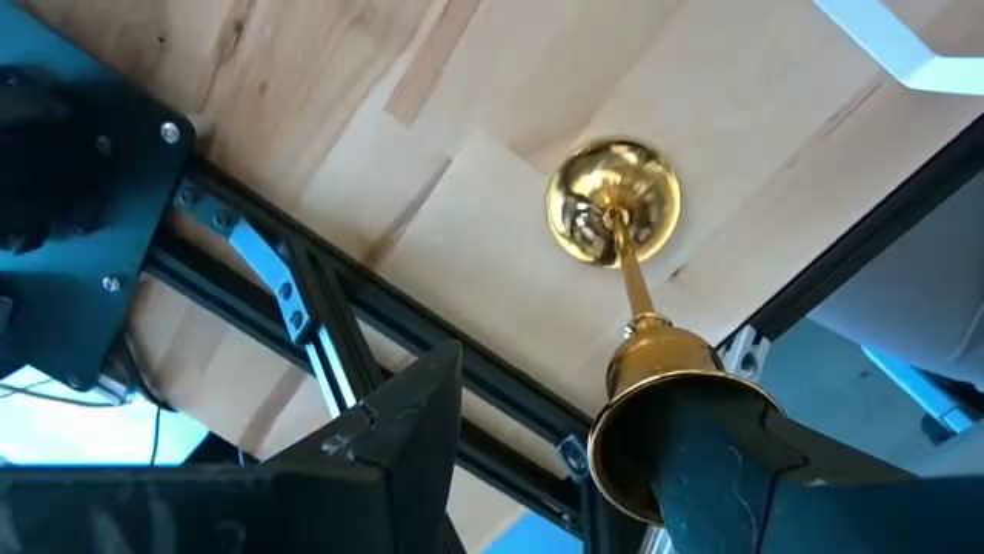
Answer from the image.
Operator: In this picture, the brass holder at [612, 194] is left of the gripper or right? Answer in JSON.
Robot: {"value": "right"}
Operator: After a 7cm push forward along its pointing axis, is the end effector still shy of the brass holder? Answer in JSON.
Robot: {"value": true}
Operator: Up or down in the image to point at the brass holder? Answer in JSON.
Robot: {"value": "up"}
